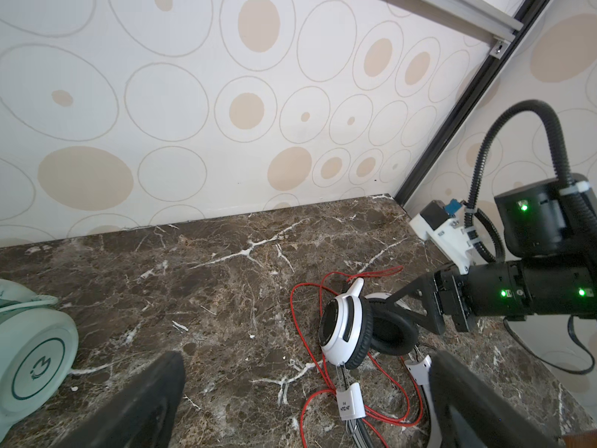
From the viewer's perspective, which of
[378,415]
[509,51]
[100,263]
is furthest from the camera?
[509,51]

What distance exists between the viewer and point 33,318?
257 millimetres

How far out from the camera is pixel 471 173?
0.638 meters

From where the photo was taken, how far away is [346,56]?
0.414 m

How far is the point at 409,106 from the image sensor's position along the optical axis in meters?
0.562

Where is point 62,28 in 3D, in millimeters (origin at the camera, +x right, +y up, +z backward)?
(-239, 186, -262)

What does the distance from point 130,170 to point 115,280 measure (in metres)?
0.157

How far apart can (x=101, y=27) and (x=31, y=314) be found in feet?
0.940

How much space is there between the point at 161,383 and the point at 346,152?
56.0cm

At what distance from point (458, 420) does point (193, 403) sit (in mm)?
336

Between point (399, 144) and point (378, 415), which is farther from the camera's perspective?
point (399, 144)

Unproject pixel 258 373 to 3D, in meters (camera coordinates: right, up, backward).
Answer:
(-0.056, -0.196, -0.354)

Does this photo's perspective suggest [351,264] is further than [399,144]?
No

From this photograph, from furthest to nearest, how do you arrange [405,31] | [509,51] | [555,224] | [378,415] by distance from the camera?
[509,51], [405,31], [378,415], [555,224]

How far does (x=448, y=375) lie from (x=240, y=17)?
15.49 inches

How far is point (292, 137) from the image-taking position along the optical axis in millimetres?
484

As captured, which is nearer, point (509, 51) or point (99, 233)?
point (99, 233)

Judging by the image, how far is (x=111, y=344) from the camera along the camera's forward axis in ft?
1.089

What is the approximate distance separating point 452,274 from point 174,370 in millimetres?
296

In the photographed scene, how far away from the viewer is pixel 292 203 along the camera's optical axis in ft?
2.012

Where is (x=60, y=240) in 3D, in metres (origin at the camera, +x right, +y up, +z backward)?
(-0.369, -0.023, -0.401)

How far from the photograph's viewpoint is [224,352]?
1.181ft

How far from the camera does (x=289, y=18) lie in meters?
0.341
